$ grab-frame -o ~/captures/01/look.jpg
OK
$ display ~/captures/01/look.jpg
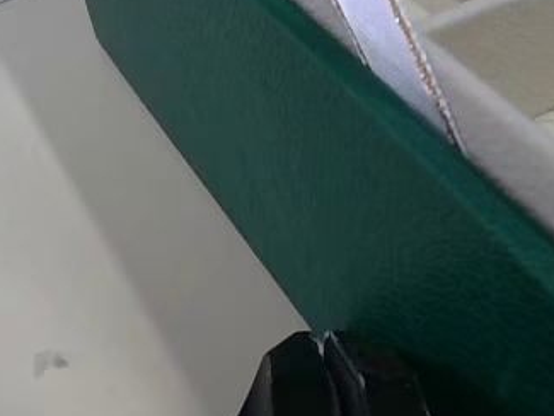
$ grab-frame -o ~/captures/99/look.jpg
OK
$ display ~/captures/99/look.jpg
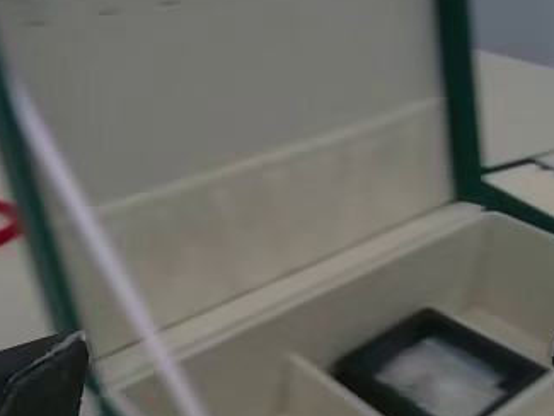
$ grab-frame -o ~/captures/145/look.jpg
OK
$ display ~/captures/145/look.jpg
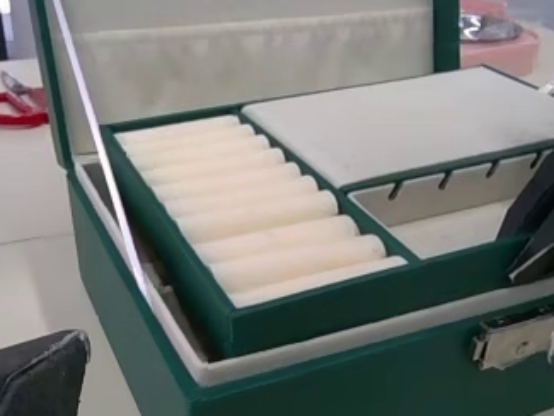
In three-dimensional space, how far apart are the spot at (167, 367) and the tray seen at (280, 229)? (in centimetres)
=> Approx. 6.5 cm.
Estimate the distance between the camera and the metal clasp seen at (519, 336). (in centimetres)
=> Approx. 20.8 cm.
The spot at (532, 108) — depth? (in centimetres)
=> Approx. 31.1 cm.
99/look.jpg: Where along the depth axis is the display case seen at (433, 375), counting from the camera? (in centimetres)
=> Approx. 29.6 cm.
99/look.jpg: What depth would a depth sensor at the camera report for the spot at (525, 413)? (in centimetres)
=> Approx. 25.8 cm.
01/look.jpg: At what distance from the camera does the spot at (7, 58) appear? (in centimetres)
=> Approx. 17.0 cm.
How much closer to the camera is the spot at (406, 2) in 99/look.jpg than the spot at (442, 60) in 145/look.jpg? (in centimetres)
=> 6.8 cm.
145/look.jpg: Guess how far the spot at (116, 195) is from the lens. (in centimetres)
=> Approx. 22.6 cm.
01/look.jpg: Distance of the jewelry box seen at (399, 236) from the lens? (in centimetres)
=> Approx. 7.6 cm.
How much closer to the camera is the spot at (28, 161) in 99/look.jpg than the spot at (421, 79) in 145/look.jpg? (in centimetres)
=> 15.8 cm.
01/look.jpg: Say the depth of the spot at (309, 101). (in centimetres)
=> Approx. 8.4 cm.
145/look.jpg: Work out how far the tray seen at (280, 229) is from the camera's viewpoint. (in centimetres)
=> Approx. 22.6 cm.
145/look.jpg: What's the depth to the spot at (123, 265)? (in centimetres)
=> Approx. 22.3 cm.
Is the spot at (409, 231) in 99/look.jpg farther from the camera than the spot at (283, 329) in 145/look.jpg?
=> Yes.
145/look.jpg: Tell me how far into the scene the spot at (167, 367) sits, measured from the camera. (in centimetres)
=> Approx. 18.3 cm.
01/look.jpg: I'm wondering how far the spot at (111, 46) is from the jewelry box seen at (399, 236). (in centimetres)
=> Approx. 10.8 cm.
